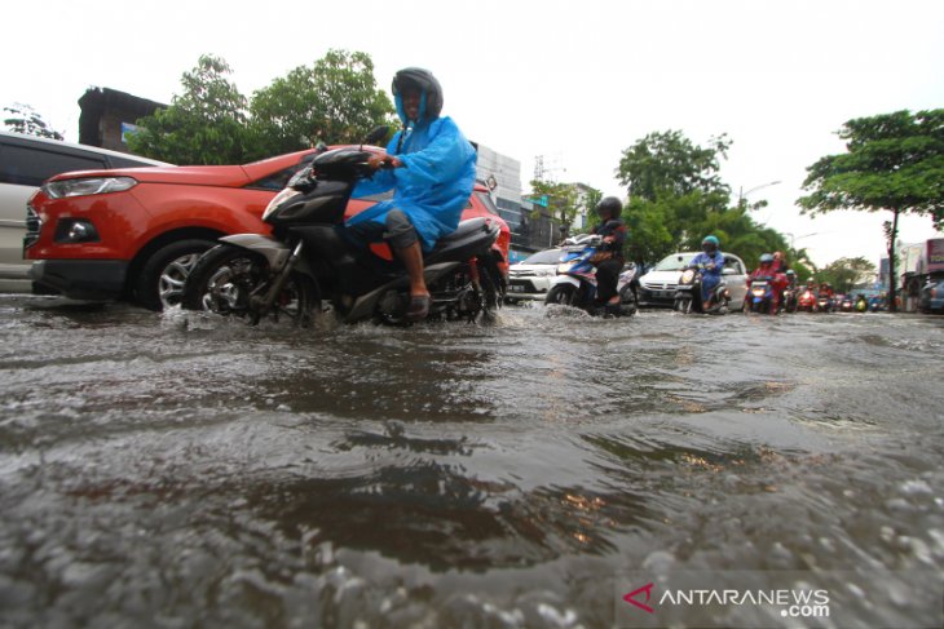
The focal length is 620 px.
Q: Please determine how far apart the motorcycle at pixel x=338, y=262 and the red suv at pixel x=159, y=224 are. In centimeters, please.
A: approx 140.6 cm
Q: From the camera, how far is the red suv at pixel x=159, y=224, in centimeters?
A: I'd say 430.5 cm.
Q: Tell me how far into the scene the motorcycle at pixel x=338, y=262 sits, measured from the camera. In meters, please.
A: That's 3.917 m.
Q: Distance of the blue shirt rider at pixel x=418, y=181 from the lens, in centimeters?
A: Roughly 398.4 cm.
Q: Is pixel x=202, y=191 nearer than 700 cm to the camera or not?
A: Yes
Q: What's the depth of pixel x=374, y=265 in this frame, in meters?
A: The camera is 4.089 m from pixel x=374, y=265.
